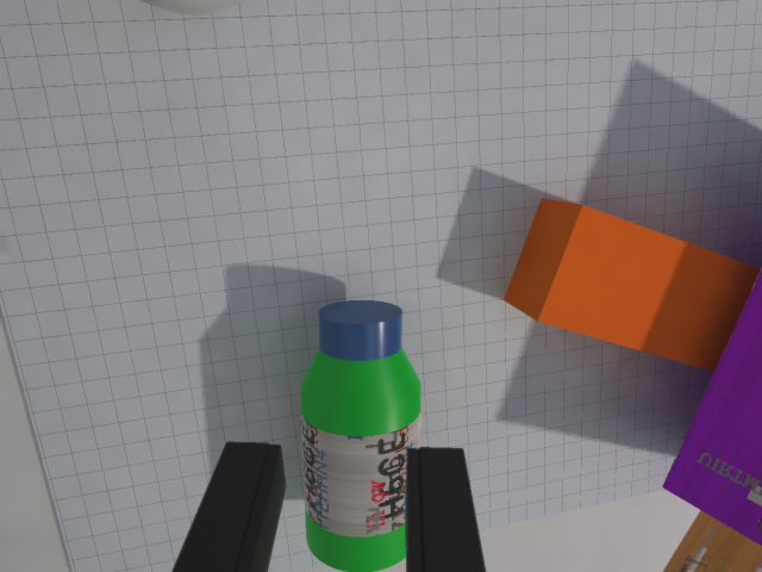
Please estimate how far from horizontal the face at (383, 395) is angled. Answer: 30°
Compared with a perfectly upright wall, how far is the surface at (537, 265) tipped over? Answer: 0°
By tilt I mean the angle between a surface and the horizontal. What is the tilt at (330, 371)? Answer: 54°
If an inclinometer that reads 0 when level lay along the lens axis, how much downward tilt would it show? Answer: 72°
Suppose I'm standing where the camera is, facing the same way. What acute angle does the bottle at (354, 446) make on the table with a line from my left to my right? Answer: 90°
